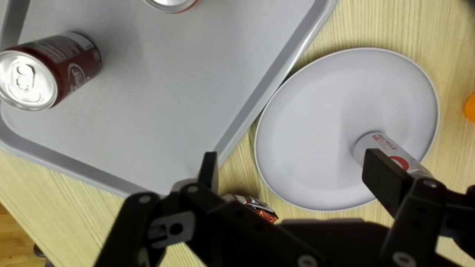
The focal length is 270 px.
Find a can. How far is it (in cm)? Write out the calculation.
Position in the image: (48, 66)
Edge pixels: (40, 39), (57, 103)
Size in the image = sqrt((57 - 40)**2 + (103 - 39)**2) = 66 px
Real size ~ 6.1 cm
Distance = focal length * real size / size in the image = 270 * 6.1 / 66 = 25.0 cm
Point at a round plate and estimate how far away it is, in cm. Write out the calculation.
Position in the image: (360, 93)
Edge pixels: (271, 189), (418, 66)
Size in the image = sqrt((418 - 271)**2 + (189 - 66)**2) = 192 px
Real size ~ 26.1 cm
Distance = focal length * real size / size in the image = 270 * 26.1 / 192 = 36.7 cm
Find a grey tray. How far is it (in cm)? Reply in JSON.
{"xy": [198, 63], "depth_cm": 33.7}
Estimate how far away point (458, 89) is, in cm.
38.1
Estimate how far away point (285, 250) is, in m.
0.073
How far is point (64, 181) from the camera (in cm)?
40.8
